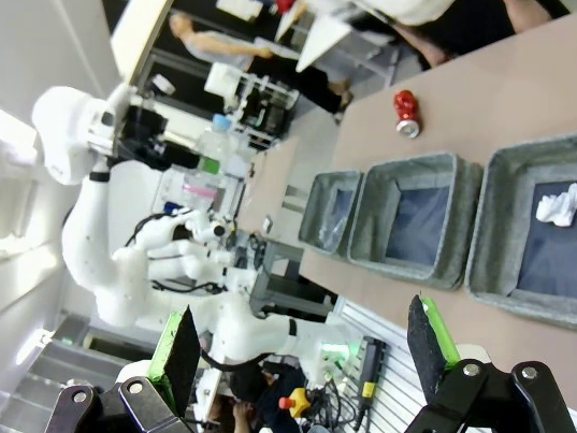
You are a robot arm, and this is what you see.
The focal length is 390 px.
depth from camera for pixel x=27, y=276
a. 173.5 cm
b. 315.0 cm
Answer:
b
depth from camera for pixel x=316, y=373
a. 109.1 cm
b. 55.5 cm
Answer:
a
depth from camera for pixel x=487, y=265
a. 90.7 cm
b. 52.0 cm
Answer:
b
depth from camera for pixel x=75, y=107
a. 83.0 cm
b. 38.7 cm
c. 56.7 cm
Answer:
c
